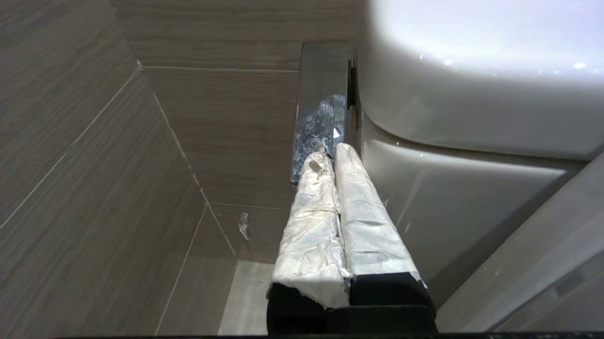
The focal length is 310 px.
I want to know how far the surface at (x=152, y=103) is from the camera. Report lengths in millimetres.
471 mm.

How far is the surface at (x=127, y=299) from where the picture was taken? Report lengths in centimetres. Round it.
43 cm.

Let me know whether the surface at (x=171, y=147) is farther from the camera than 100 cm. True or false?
False.

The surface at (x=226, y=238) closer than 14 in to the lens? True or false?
False.

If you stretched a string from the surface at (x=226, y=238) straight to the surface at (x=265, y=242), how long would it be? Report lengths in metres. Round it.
0.10 m.

